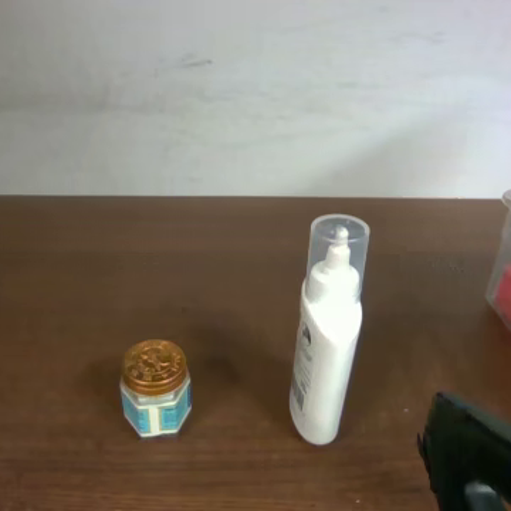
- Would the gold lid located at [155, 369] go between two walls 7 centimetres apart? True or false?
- True.
